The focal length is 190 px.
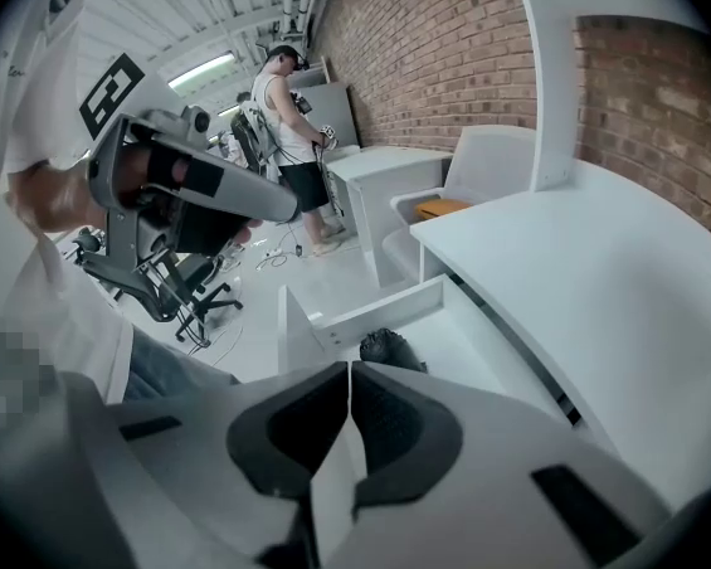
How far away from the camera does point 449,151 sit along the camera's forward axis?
839 millimetres

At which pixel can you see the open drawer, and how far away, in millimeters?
(364, 314), 364 millimeters

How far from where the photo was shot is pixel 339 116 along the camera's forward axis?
1.594m

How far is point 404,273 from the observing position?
0.764 m

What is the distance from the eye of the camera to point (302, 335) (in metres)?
0.295

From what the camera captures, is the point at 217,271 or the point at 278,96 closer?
the point at 278,96

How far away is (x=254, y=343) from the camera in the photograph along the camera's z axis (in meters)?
1.155

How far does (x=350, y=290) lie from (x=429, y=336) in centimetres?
96.7

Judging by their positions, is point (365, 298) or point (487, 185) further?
point (365, 298)

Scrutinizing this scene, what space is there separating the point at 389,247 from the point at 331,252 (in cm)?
92.9

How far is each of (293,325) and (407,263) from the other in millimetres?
572

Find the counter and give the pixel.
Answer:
[571, 278]

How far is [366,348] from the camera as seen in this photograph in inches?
12.91

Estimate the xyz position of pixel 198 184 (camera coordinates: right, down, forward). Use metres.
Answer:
(-0.095, -0.059, 0.086)

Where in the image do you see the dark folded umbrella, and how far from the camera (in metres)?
[391,348], 0.303 metres

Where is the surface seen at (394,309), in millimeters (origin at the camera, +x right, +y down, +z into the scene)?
(79, 50, 381)

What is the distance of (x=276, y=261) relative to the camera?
5.982 ft

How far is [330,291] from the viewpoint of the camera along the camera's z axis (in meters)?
1.359

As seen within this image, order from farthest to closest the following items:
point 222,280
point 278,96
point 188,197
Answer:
point 222,280 > point 278,96 > point 188,197

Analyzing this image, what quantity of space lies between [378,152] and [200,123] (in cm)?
138.1
